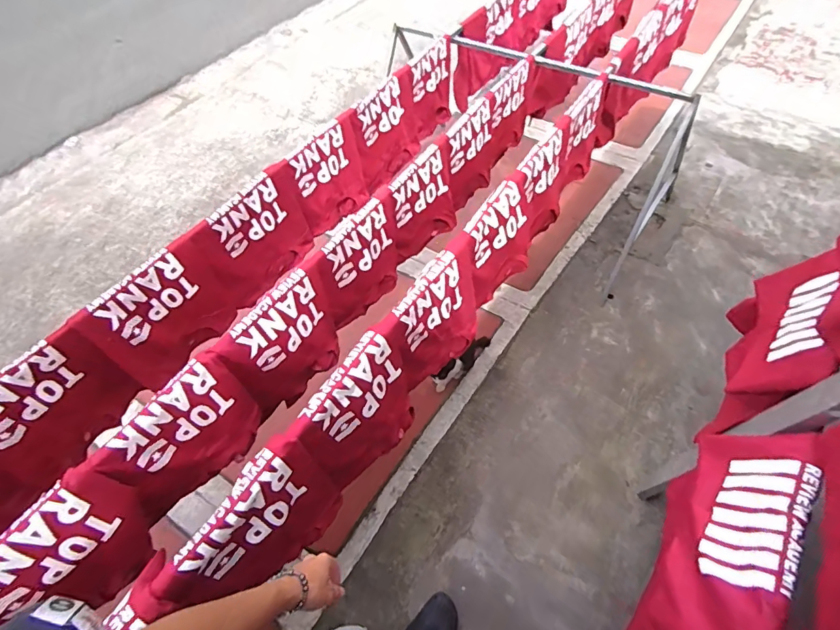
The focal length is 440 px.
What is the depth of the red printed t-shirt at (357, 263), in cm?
133.1
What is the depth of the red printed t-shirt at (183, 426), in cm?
104.3
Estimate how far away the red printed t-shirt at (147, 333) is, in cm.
128.7
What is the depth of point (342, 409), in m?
0.998
